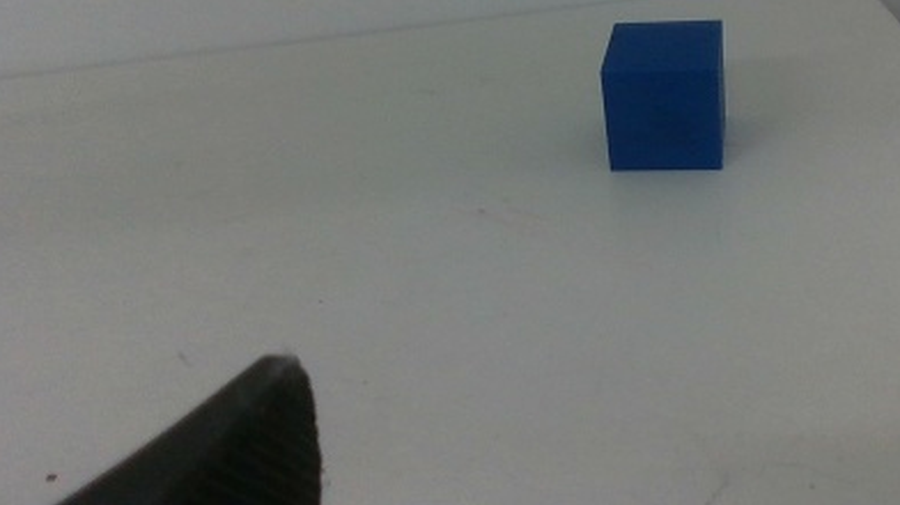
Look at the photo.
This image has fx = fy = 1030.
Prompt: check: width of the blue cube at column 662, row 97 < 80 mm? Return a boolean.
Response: True

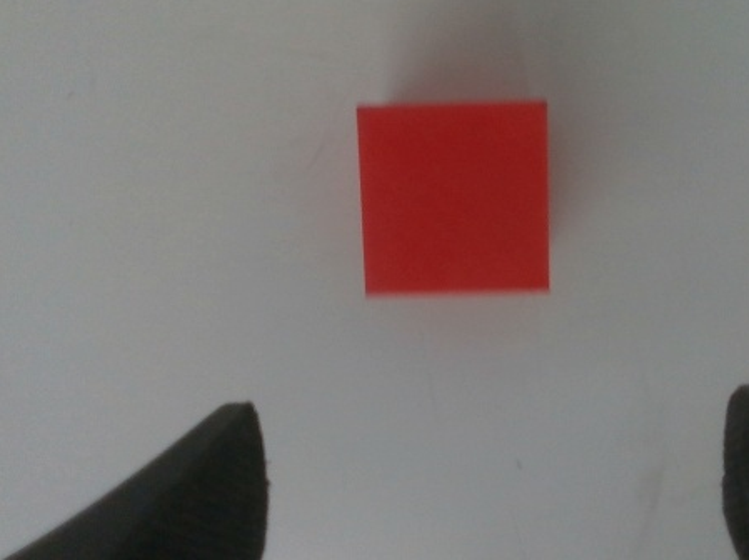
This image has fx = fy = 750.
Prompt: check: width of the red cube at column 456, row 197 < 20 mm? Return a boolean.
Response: False

